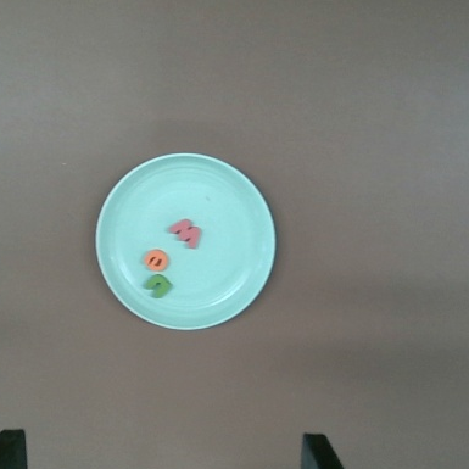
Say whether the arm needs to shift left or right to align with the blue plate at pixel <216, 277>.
right
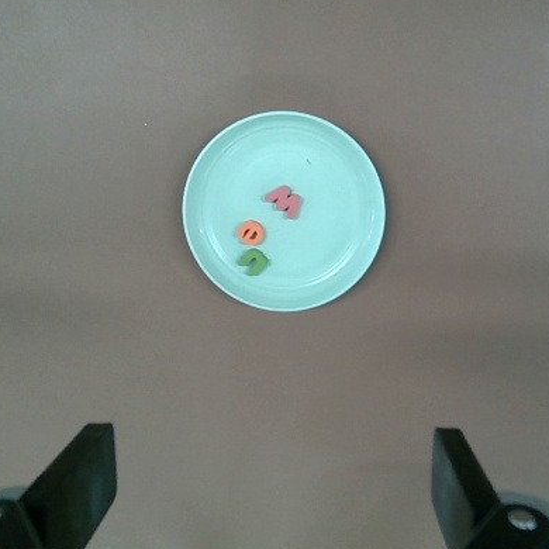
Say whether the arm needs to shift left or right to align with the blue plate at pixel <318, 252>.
right
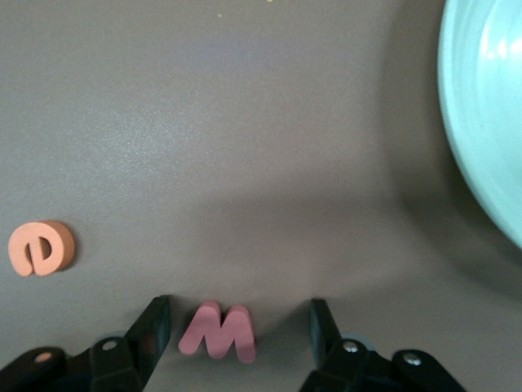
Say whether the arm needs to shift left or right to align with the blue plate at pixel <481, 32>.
right
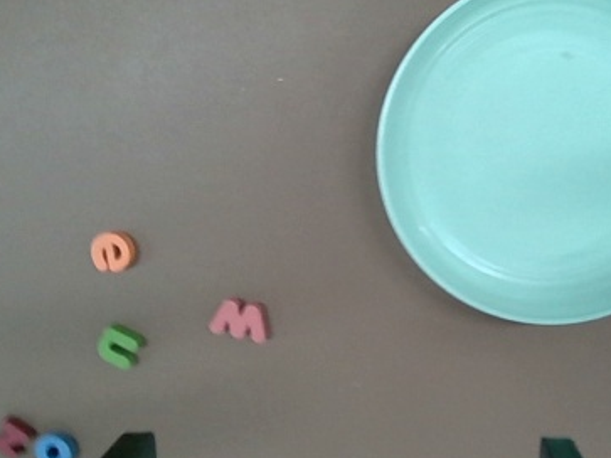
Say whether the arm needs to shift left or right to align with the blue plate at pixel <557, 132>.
right
